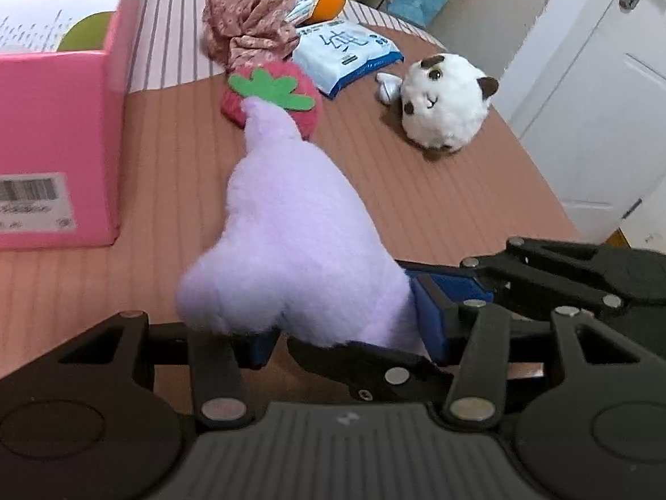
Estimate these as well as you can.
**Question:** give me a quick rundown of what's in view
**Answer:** A black gripper is at a light purple plush toy over a brown striped surface. There's a pink box on the left, and a white plush with dark ears, a blue and white packet and a red item with a green leafy top further back. A white door is visible at the upper right.

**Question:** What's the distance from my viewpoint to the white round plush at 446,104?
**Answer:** 28.7 cm or so.

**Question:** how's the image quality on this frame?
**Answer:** a bit soft, but clear enough to make things out

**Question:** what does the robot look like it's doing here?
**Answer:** grasping a soft toy

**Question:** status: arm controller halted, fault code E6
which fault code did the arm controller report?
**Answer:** E6

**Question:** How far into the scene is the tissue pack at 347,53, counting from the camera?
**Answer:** Depth: 34.9 cm.

